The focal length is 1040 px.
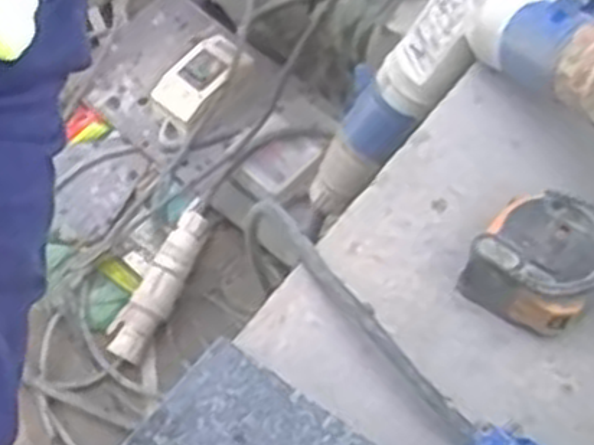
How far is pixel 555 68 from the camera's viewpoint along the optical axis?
0.585 m

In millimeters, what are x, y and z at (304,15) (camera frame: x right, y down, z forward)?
(9, -273, 1424)

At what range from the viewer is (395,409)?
0.541 metres

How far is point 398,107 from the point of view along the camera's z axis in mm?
717

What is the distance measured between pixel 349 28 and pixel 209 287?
38.5 centimetres

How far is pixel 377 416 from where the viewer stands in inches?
21.45

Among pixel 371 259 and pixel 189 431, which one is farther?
pixel 371 259

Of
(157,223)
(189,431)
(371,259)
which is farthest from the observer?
(157,223)

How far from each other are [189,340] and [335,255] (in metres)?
0.766

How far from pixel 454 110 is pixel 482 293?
0.138m

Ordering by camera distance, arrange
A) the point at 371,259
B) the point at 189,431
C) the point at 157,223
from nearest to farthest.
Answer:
1. the point at 189,431
2. the point at 371,259
3. the point at 157,223

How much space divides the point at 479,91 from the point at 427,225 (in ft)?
0.349

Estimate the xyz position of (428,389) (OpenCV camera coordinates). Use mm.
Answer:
(67, 86, 534)

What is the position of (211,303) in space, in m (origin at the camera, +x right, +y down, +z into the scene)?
(-0.114, 0.107, 1.372)

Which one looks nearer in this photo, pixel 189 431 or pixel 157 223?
pixel 189 431

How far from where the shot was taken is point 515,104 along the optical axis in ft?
2.131

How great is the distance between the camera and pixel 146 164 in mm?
1440

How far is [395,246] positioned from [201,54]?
3.026 ft

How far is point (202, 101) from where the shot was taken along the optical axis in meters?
1.429

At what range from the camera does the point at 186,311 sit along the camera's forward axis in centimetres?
135.8

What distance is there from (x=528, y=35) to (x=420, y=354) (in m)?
0.193

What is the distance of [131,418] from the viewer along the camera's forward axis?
1283 millimetres
